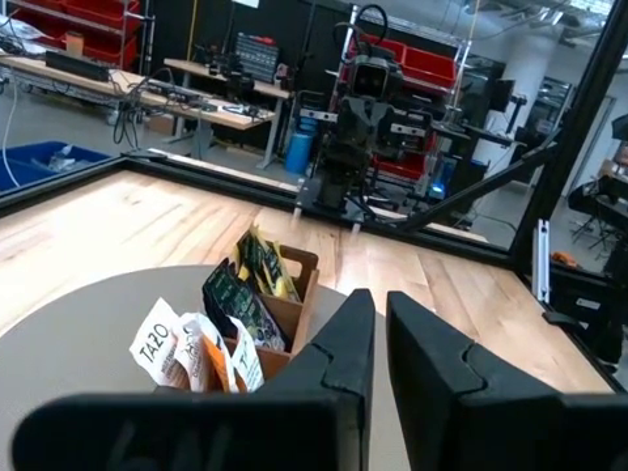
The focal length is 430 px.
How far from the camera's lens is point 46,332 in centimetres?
34.3

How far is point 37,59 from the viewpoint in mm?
2144

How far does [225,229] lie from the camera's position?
2.046ft

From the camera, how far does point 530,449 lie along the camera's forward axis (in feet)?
0.126

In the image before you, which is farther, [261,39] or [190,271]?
[261,39]

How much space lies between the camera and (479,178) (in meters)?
4.220

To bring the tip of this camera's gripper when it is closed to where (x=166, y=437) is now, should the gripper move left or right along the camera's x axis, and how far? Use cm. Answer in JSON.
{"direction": "left", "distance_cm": 3.0}

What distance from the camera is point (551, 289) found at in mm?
762

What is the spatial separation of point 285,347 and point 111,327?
0.148m

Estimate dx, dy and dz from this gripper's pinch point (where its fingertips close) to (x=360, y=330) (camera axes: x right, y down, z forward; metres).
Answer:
(-0.009, -0.002, -0.028)

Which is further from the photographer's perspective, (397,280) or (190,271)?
(397,280)

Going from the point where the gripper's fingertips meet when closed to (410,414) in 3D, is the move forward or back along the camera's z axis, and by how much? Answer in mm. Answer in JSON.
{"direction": "back", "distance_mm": 27}

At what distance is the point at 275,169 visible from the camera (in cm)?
466.3

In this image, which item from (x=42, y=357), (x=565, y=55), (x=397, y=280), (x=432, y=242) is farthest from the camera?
(x=565, y=55)

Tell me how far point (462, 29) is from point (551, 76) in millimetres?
1080

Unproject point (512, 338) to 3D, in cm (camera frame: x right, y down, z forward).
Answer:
(25.3, 13.1, 52.1)

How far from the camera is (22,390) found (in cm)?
28.9

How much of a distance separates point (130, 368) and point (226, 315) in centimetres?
8.8

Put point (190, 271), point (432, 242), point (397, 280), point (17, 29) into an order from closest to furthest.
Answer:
point (190, 271)
point (397, 280)
point (432, 242)
point (17, 29)

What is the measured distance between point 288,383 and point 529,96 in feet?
16.890

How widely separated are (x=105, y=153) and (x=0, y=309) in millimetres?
3158

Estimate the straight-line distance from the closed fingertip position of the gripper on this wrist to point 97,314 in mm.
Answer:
344

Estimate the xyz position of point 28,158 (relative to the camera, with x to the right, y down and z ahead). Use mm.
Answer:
(-1723, -462, 2664)

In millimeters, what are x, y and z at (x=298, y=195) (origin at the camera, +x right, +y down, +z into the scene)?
(-26, -73, 780)

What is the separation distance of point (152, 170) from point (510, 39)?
4789 millimetres

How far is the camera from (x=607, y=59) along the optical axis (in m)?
0.633

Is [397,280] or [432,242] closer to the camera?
[397,280]
